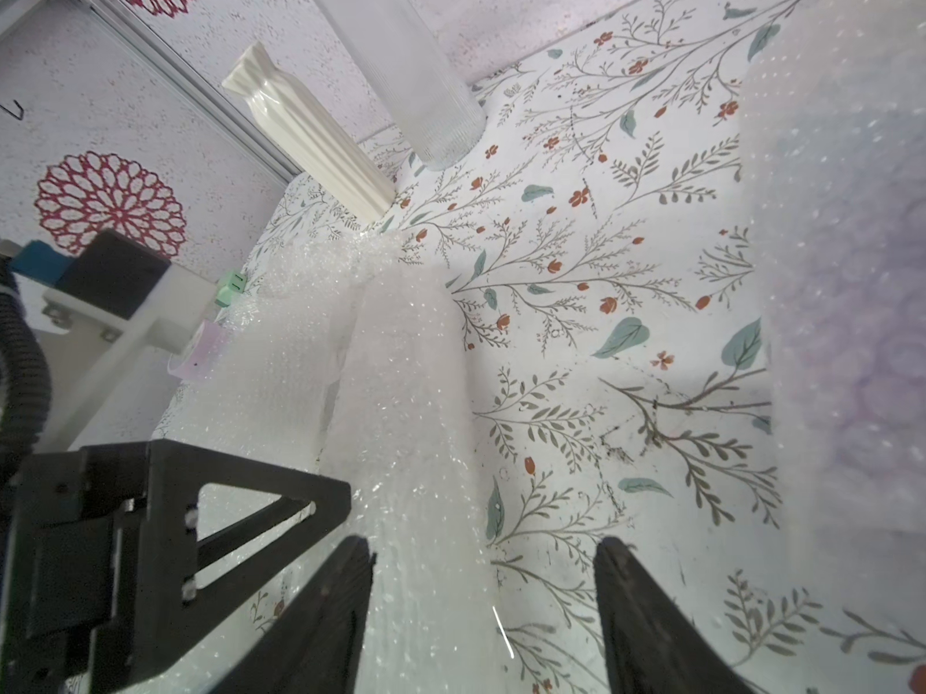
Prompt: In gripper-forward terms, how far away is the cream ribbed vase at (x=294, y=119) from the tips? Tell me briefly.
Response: 36.9 cm.

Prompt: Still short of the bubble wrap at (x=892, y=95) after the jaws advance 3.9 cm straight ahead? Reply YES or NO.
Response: YES

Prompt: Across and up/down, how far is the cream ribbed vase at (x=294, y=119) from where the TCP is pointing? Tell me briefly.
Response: The offset is 18.7 cm to the left and 9.9 cm up.

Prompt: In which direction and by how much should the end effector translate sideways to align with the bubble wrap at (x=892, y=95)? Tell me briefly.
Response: Close to 14.1 cm to the right.

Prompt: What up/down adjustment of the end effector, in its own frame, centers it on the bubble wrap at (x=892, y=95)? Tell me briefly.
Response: Roughly 9.9 cm up.

